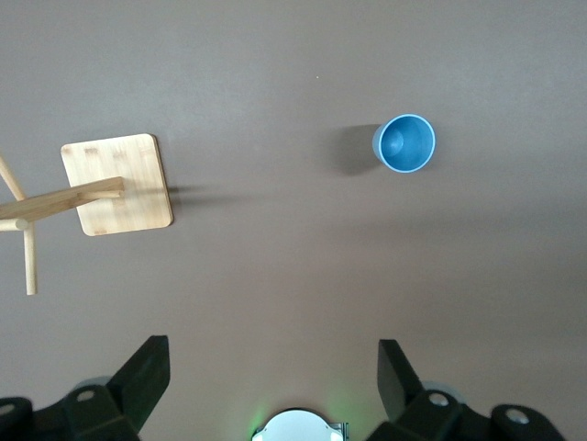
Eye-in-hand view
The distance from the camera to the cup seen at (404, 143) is 580 millimeters.
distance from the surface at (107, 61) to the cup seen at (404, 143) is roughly 497 millimeters
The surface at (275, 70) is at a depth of 567 millimeters.
